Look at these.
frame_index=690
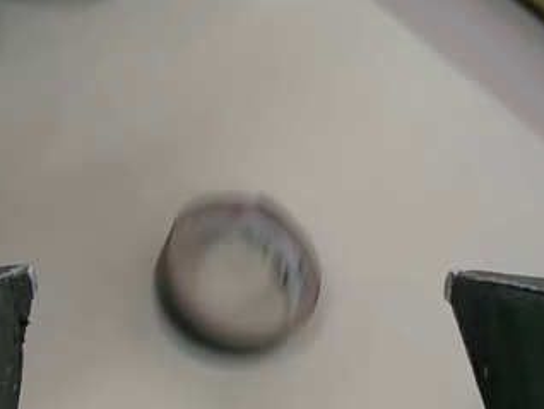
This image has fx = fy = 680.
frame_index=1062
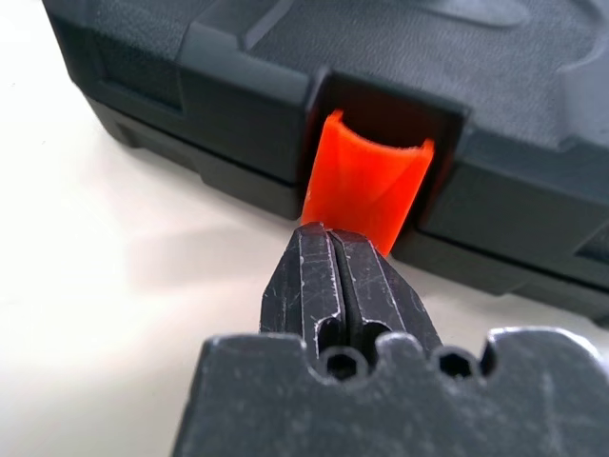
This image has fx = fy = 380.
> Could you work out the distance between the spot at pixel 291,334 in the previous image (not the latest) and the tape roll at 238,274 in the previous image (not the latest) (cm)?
Estimated: 2.6 cm.
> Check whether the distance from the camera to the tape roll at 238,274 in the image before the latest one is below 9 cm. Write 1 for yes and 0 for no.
0
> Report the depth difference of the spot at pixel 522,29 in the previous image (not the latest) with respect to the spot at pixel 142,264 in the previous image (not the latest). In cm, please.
Roughly 17.0 cm farther from the camera.
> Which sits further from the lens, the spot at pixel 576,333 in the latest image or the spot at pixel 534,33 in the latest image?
The spot at pixel 576,333 in the latest image is the farther one.
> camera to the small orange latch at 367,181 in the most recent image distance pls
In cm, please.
9.6 cm.
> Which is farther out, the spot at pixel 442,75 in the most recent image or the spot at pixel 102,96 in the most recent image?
The spot at pixel 102,96 in the most recent image is the farther one.
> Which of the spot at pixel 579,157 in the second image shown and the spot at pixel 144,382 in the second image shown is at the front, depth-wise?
Pretty sure it's the spot at pixel 579,157 in the second image shown.
